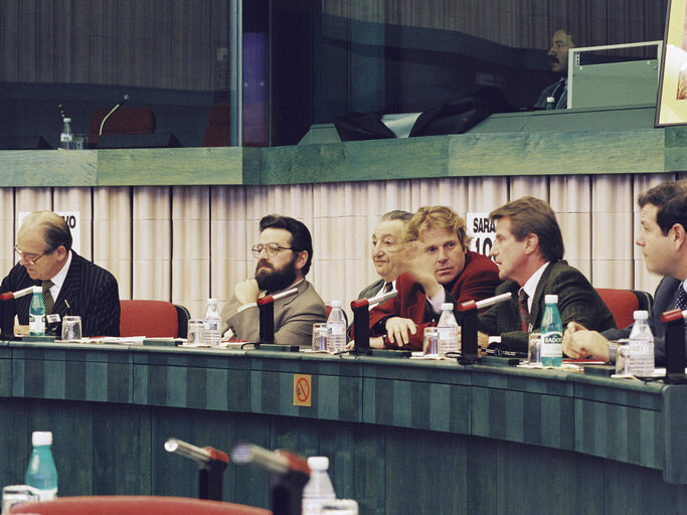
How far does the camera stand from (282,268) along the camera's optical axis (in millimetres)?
9821

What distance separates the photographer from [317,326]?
8.61 m

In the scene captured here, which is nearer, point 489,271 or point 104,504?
point 104,504

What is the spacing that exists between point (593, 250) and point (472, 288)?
254 centimetres

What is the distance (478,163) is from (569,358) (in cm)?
456

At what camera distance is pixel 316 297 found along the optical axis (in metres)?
9.71

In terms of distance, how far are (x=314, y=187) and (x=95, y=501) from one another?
9386 millimetres

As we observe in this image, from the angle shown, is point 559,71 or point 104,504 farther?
point 559,71

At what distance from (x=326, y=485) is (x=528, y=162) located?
7.94 metres

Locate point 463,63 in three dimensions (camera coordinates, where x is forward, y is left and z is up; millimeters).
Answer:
(14021, -711, 1150)

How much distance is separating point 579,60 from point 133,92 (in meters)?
3.75

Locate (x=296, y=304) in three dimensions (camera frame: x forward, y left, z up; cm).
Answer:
(966, 19, -19)

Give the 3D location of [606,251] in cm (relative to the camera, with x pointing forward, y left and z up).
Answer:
(1137, -127, 3)

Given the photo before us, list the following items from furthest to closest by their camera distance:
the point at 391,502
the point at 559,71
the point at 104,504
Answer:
the point at 559,71 > the point at 391,502 > the point at 104,504

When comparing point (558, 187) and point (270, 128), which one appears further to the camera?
point (270, 128)

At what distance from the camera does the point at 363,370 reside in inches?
312

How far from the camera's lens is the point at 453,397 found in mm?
7339

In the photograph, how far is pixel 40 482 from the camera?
440 centimetres

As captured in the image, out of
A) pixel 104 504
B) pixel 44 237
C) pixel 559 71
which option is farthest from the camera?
pixel 559 71

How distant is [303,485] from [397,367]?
4556 millimetres

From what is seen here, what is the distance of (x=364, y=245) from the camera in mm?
12781

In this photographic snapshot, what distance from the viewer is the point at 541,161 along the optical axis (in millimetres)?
11598

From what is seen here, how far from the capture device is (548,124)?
12121 millimetres
